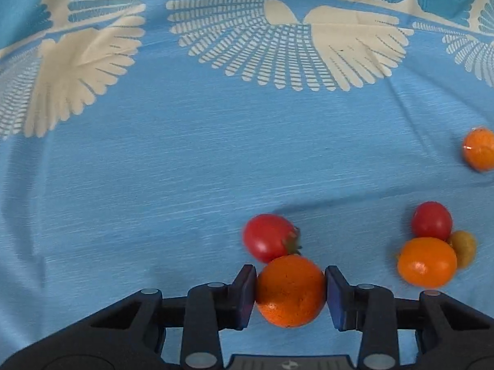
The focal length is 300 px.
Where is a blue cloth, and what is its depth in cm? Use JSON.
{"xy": [178, 171], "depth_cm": 20.5}
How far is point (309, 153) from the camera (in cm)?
22.4
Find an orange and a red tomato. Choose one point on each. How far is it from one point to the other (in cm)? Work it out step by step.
Orange: at (291, 291), depth ≈ 13.4 cm
Red tomato: at (269, 237), depth ≈ 17.4 cm
Difference across the image ≈ 2.4 cm
Depth difference = 17.4 - 13.4 = 4.0 cm
Straight-line distance = √(difference across the image² + depth difference²) = √(2.4² + 4.0²) = 4.7 cm
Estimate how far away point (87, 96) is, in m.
0.22
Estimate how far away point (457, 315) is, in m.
0.08
